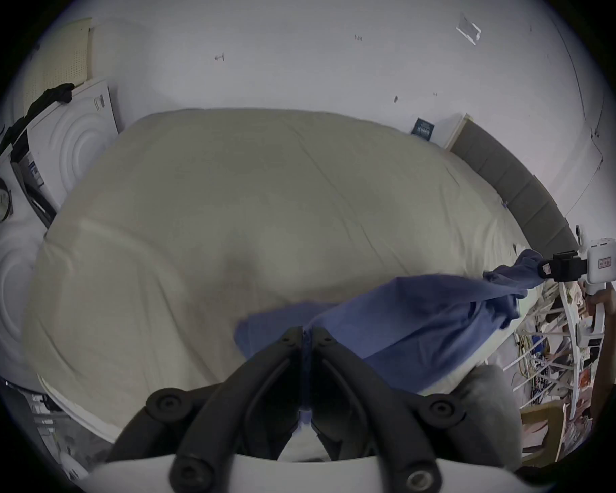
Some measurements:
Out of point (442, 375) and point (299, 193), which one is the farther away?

The more distant is point (299, 193).

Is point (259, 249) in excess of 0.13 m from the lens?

yep

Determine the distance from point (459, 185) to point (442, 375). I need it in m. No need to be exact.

My estimate is 0.79 m.

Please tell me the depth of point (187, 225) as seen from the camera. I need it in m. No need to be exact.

Depth: 0.29 m.

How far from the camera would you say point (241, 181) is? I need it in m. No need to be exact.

0.38 m or so.

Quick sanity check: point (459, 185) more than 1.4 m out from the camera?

nope

